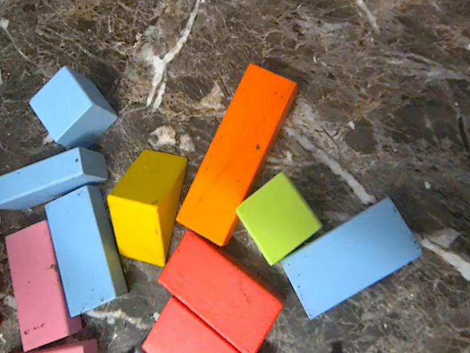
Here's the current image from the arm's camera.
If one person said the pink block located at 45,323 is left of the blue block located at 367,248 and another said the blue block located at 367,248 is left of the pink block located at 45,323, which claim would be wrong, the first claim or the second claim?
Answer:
the second claim
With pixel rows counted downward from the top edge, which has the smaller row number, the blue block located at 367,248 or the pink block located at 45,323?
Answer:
the blue block
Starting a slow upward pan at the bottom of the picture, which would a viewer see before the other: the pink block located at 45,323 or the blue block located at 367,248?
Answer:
the pink block
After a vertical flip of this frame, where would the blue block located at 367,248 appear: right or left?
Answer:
right
